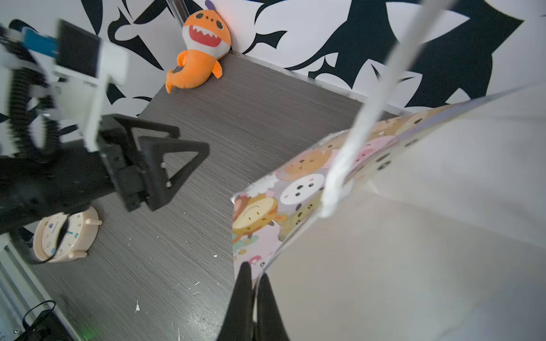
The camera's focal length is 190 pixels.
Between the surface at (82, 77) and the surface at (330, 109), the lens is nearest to the surface at (82, 77).
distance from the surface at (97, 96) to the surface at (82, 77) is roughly 16 mm
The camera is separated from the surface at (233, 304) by 65 mm.
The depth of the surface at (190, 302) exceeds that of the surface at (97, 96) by 202 mm.
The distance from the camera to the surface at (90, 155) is 178 mm.
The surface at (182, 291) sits 377 mm from the camera.
